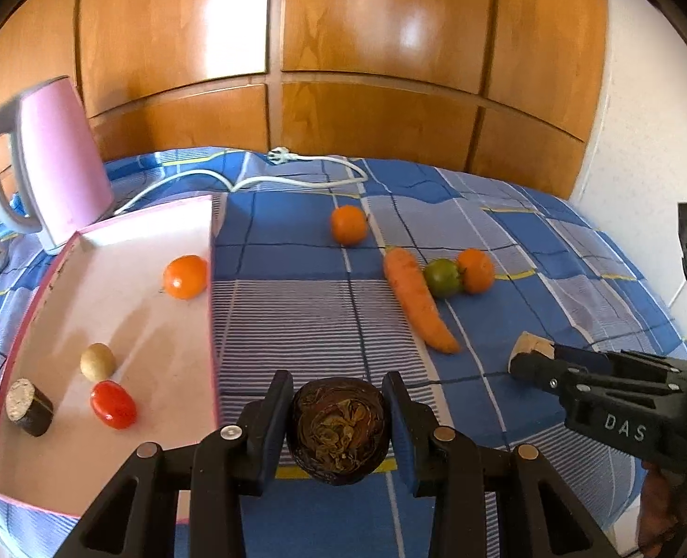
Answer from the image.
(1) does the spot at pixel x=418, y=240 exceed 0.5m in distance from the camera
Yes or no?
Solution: no
